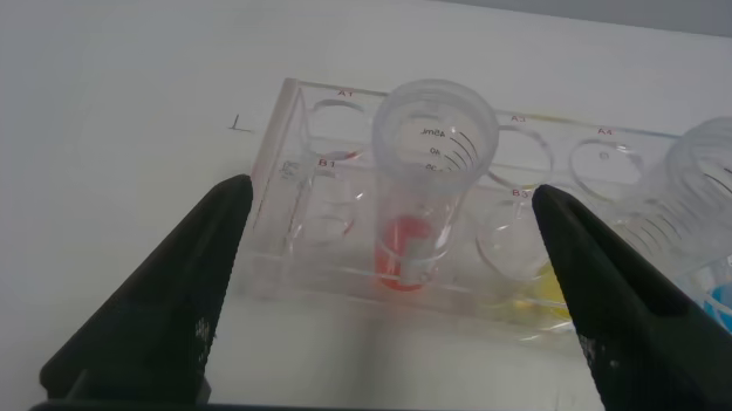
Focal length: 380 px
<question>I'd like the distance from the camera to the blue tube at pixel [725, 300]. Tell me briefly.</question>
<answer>6.3 inches.</answer>
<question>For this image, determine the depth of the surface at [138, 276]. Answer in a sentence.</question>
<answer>That's 3.1 inches.</answer>
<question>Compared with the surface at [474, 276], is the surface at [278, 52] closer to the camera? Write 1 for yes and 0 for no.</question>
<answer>0</answer>
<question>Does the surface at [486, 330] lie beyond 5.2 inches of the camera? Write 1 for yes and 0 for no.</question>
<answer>1</answer>
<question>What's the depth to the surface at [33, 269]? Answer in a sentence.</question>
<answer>Its depth is about 7.5 inches.</answer>
